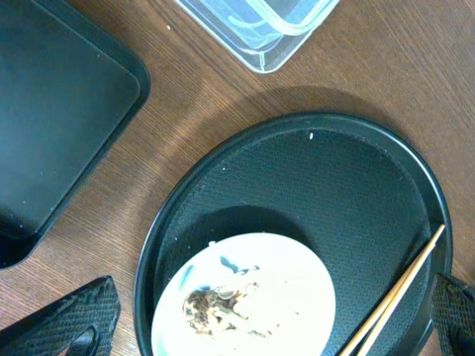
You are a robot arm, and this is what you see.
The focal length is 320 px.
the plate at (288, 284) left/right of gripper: Right.
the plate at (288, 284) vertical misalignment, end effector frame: Down 18 centimeters.
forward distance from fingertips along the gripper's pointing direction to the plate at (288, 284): 19 centimeters.
